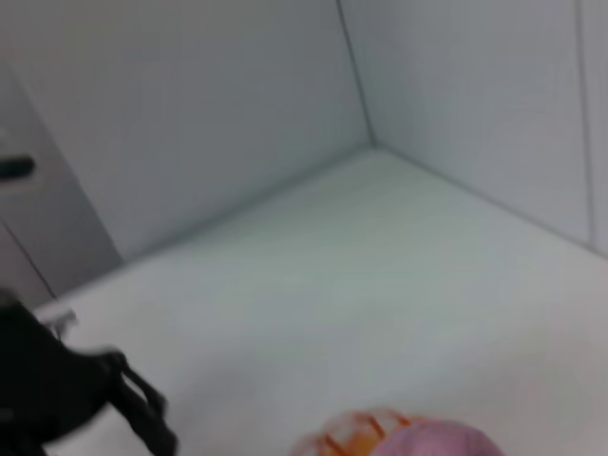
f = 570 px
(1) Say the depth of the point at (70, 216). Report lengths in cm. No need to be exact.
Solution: 108 cm
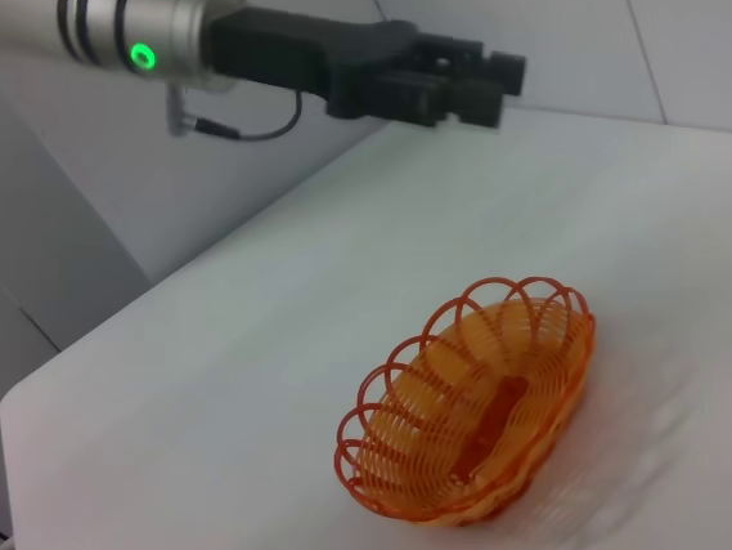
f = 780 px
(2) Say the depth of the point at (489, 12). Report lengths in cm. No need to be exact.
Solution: 75 cm
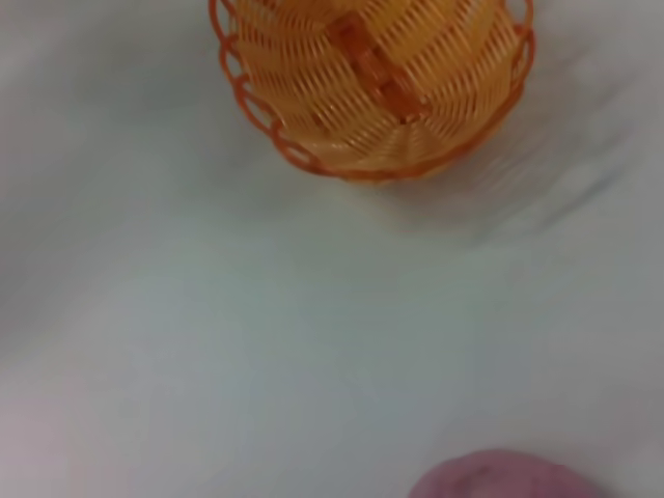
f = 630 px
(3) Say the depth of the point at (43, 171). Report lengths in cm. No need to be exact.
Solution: 36 cm
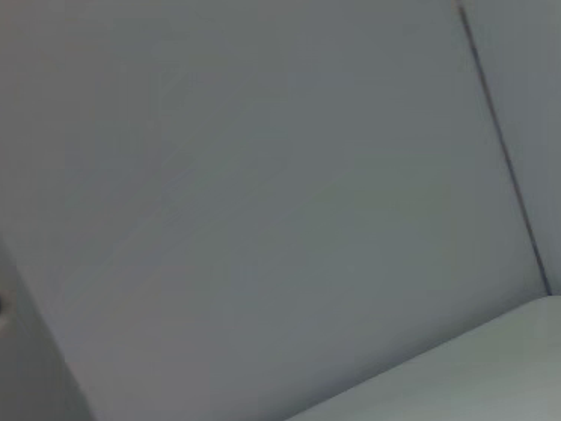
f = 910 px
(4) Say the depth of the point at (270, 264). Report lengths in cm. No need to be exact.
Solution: 74 cm
